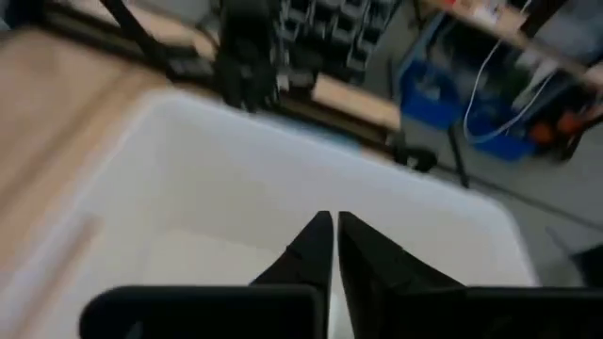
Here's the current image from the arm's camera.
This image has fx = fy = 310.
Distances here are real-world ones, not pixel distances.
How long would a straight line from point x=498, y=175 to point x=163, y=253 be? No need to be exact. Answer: ~8 feet
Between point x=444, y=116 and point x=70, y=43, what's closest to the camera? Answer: point x=70, y=43
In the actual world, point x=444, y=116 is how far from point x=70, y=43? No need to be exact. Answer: ~8 feet
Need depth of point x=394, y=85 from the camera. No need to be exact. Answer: ~8 feet
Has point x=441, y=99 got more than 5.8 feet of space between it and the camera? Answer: yes
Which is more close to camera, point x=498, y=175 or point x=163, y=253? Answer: point x=163, y=253
